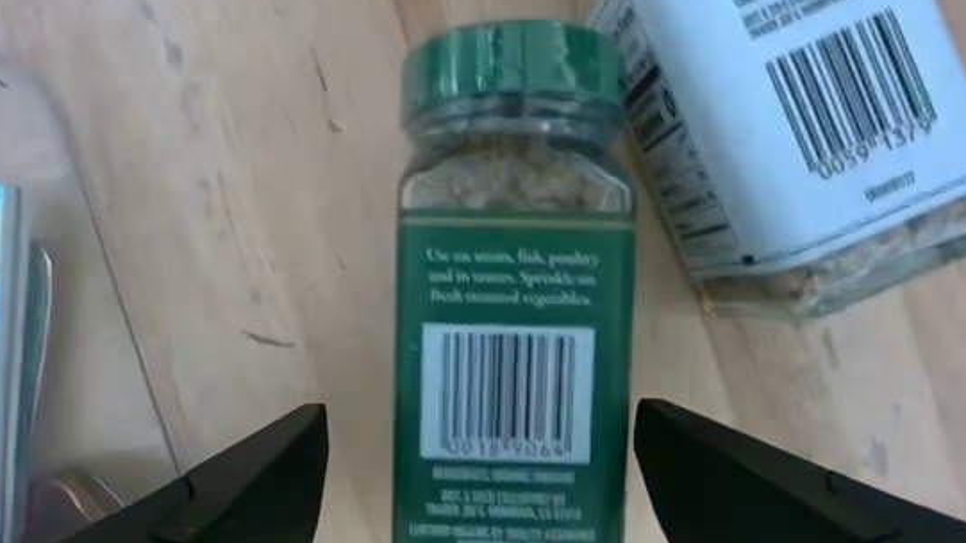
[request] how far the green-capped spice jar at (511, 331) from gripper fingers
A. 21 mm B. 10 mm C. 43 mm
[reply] A.
